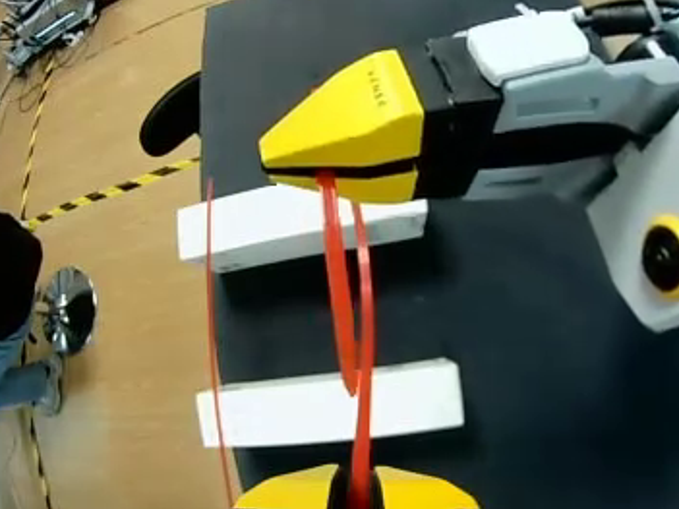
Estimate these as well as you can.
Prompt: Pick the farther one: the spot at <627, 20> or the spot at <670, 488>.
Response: The spot at <670, 488>.

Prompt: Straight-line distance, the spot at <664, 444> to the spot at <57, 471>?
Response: 83.8 inches.

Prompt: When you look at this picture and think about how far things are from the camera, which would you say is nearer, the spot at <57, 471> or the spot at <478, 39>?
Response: The spot at <478, 39>.

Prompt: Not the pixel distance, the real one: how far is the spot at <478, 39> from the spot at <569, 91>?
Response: 1.1 inches.

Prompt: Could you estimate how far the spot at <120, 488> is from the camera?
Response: 50.4 inches.

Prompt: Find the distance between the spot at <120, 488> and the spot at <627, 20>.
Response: 72.7 inches.

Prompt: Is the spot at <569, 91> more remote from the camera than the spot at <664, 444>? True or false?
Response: False.

